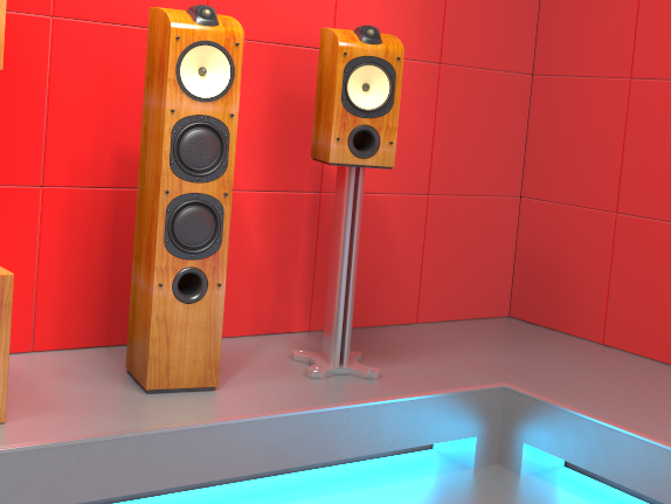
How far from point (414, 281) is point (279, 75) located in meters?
0.99

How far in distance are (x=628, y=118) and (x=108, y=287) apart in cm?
196

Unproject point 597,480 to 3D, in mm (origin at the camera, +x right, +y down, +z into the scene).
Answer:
(798, 691, 3180)

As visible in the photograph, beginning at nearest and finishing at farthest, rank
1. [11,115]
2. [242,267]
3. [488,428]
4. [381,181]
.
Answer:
[11,115], [488,428], [242,267], [381,181]

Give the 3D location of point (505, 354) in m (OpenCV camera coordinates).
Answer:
(0.59, 0.36, 3.62)

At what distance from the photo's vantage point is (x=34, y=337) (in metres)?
3.15

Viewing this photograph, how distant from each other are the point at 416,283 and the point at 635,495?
48.5 inches

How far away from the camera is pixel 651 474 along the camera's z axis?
2.77m

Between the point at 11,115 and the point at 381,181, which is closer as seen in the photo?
the point at 11,115

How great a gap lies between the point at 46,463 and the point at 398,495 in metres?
1.01

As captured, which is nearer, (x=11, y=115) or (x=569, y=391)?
(x=11, y=115)

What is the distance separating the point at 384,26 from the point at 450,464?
1553 millimetres

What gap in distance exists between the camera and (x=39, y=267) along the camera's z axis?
10.2 ft

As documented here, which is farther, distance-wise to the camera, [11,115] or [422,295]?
[422,295]

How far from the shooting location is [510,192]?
4199 millimetres

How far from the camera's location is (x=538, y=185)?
4.16 m

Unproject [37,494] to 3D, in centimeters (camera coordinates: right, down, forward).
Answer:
(-67, 54, 239)

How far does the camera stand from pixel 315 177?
3635 millimetres

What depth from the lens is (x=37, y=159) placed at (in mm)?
3057

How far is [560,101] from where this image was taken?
4.05 metres

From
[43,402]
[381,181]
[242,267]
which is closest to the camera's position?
[43,402]

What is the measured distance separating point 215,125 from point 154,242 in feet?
1.15

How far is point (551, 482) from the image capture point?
10.3 feet
